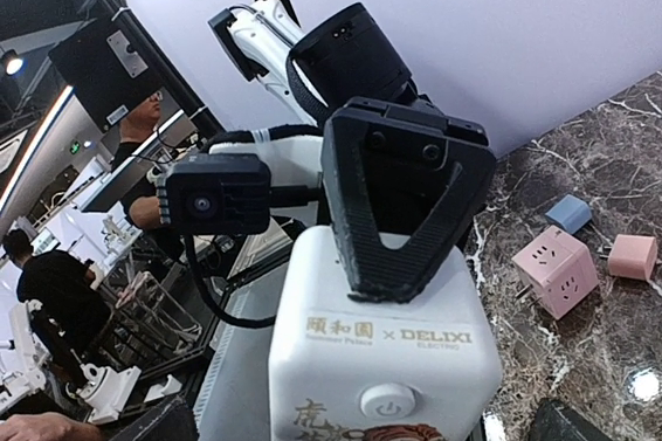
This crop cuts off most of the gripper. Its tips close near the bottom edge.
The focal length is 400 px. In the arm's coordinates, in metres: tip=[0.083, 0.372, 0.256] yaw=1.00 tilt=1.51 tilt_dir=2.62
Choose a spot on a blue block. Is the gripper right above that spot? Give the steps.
Blue block: at (570, 214)
Where the gripper would land: (364, 425)
Error right in the picture ≈ 0.136 m
Error up in the picture ≈ 0.316 m
Picture right, in the arm's axes = (cos(yaw), sin(yaw)) = (cos(1.00), sin(1.00)) = (0.540, 0.841)
Picture up, in the arm's axes = (-sin(yaw), cos(yaw)) = (-0.841, 0.540)
Move = error right * picture right + error up * picture up = 0.136 * (0.540, 0.841) + 0.316 * (-0.841, 0.540) = (-0.192, 0.285) m
New position = tip + move = (0.083, 0.372) + (-0.192, 0.285) = (-0.109, 0.657) m
Distance to move = sqrt((-0.192)^2 + 0.285^2) = 0.344 m
Lined up (within 0.02 m)? 0.344 >= 0.02, so no
